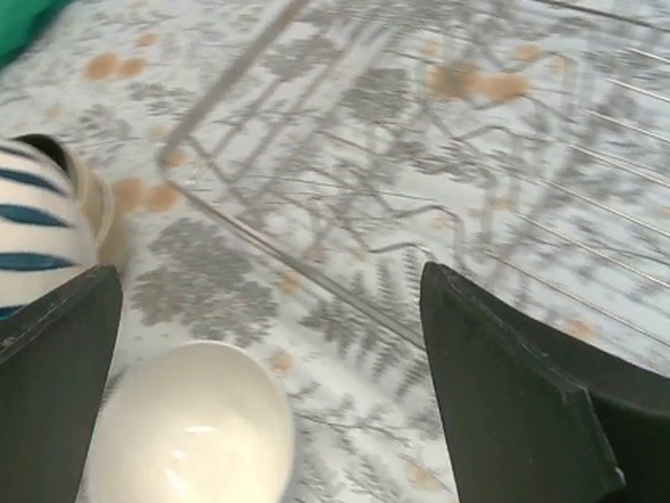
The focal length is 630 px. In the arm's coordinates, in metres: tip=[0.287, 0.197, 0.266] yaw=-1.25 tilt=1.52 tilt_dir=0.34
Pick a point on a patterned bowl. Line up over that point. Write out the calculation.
Patterned bowl: pixel (21, 231)
Going straight down, the gripper lands at: (422, 495)
Offset right in the image: about -0.092 m
Offset up in the image: about 0.042 m
Image right, in the arm's axes = (cos(yaw), sin(yaw)) = (cos(-1.25), sin(-1.25)) = (0.315, -0.949)
Image up, in the arm's axes = (-sin(yaw), cos(yaw)) = (0.949, 0.315)
Move = offset right * image right + offset up * image up = -0.092 * (0.315, -0.949) + 0.042 * (0.949, 0.315) = (0.011, 0.101) m
New position = tip + move = (0.287, 0.197) + (0.011, 0.101) = (0.298, 0.298) m
Distance to move = sqrt(0.011^2 + 0.101^2) = 0.102 m
Lined up already (within 0.02 m)? 0.102 >= 0.02, so no
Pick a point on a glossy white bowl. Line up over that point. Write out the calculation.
Glossy white bowl: pixel (190, 464)
Going straight down, the gripper lands at: (422, 495)
Offset right in the image: about -0.131 m
Offset up in the image: about 0.021 m
Image right, in the arm's axes = (cos(yaw), sin(yaw)) = (cos(-1.25), sin(-1.25)) = (0.315, -0.949)
Image up, in the arm's axes = (-sin(yaw), cos(yaw)) = (0.949, 0.315)
Move = offset right * image right + offset up * image up = -0.131 * (0.315, -0.949) + 0.021 * (0.949, 0.315) = (-0.021, 0.131) m
New position = tip + move = (0.287, 0.197) + (-0.021, 0.131) = (0.266, 0.328) m
Distance to move = sqrt((-0.021)^2 + 0.131^2) = 0.133 m
Lined up already (within 0.02 m)? 0.133 >= 0.02, so no
